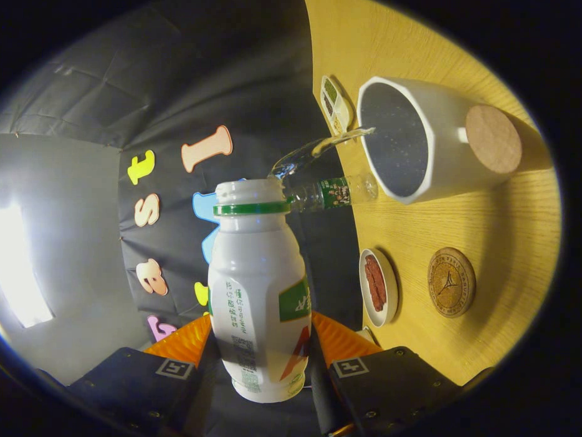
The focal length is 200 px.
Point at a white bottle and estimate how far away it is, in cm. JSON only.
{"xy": [258, 292], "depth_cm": 8.2}
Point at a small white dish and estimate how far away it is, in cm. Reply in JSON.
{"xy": [378, 286], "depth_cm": 35.4}
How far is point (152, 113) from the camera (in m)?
0.727
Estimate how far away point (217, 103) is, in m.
0.726
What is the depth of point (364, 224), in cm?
48.3
